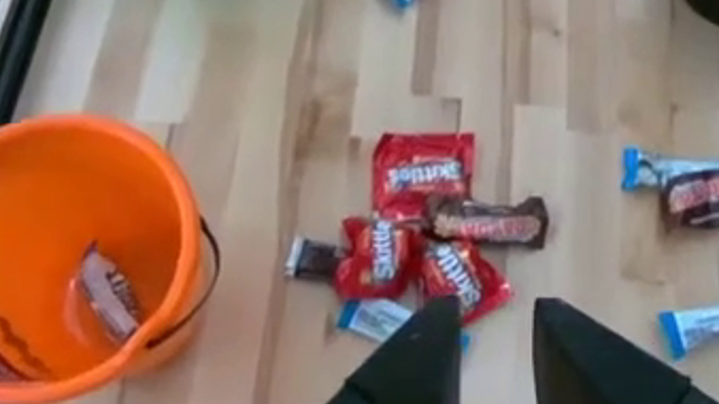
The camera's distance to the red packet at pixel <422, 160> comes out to 54.6 cm.
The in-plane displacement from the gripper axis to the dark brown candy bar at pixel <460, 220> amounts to 0.7 cm right and 13.1 cm down.
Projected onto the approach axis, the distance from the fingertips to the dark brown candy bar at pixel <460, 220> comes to 38.7 cm.
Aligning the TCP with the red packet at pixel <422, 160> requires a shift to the left.
